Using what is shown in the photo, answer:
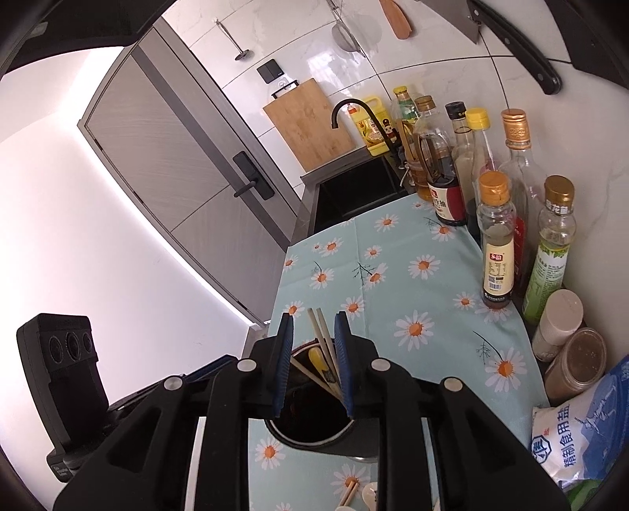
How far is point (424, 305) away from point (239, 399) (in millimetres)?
360

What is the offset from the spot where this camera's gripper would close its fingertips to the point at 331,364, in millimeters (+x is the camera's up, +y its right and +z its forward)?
(-61, 17, 82)

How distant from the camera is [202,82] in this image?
2.592ft

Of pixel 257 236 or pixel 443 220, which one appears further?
pixel 257 236

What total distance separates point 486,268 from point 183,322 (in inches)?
63.61

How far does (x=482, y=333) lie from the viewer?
10.40 inches

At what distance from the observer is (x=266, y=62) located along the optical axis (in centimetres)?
72.9

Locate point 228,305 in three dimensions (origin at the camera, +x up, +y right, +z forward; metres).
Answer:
(-0.354, -0.659, 1.789)

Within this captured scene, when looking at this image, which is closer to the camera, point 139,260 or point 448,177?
point 448,177

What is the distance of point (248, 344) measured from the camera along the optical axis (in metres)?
1.859

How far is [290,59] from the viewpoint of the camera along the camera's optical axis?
724 millimetres

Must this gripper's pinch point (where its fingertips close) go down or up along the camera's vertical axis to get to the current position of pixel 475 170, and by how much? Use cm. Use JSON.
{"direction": "up", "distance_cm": 16.8}

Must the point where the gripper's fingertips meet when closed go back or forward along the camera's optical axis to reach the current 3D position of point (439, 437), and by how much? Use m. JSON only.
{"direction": "back", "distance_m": 0.077}

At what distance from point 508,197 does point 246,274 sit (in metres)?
1.537

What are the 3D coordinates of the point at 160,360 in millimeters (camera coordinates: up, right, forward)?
(-596, -903, 1144)

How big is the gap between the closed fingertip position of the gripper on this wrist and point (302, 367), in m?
0.116

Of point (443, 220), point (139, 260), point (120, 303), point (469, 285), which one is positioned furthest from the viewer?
point (139, 260)

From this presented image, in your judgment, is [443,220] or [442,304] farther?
[443,220]

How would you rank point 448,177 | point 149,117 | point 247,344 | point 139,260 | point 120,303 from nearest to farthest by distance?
point 448,177
point 149,117
point 120,303
point 139,260
point 247,344

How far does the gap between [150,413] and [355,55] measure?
110.2cm

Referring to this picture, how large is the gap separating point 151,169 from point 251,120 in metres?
0.682

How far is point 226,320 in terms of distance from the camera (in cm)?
172.9

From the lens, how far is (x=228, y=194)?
1.194 metres

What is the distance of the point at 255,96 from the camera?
83.7 cm

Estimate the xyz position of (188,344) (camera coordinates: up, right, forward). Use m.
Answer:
(-0.547, -0.811, 1.360)

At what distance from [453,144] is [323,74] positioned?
740mm

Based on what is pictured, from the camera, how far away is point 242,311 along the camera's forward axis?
6.000 feet
